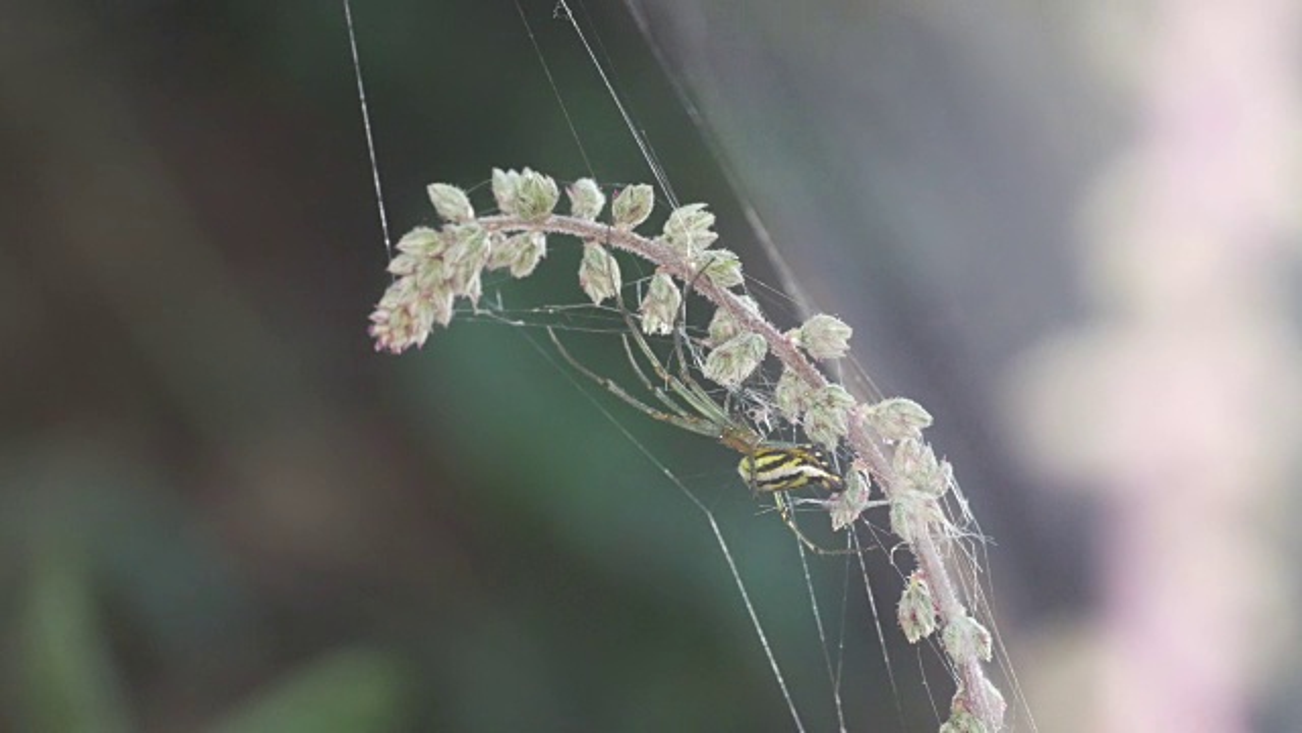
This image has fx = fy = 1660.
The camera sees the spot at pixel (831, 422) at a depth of 6.3cm.
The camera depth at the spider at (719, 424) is 8.0cm.
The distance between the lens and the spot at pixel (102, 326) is 10.9cm.
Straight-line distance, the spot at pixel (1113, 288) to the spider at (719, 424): 3.0cm.
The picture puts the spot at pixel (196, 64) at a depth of 10.7cm.
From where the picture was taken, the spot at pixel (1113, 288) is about 9.7cm away.
